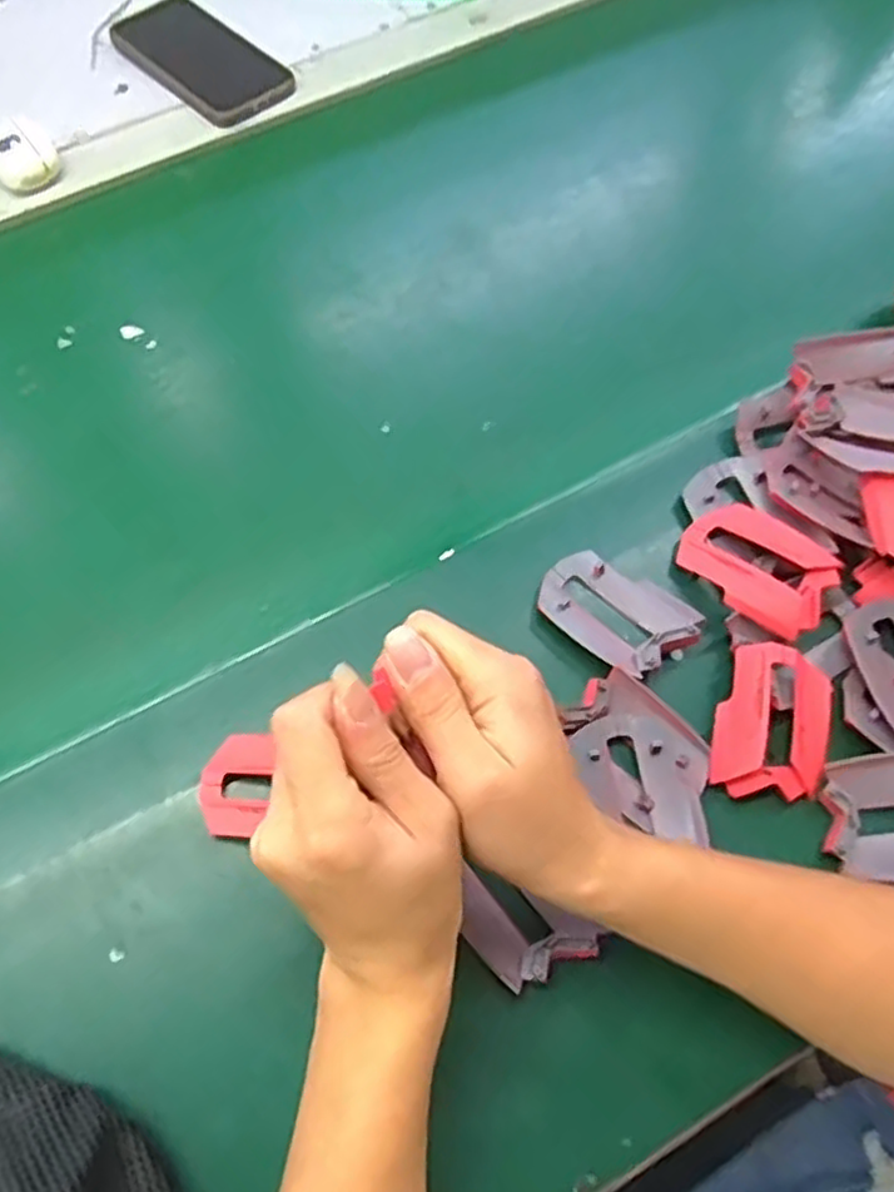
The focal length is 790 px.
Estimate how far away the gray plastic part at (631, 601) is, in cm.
43.3
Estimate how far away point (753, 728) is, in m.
0.398
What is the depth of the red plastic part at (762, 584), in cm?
43.1
